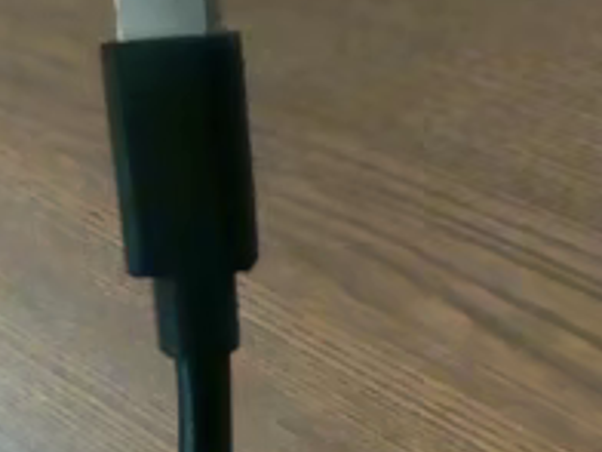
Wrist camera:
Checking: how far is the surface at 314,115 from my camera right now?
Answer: roughly 30.5cm
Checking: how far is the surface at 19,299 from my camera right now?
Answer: roughly 31.6cm
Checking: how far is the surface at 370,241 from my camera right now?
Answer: roughly 29.0cm
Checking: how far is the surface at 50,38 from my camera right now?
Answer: roughly 33.8cm
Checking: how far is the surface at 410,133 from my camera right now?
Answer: roughly 29.5cm
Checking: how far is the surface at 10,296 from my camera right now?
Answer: roughly 31.7cm
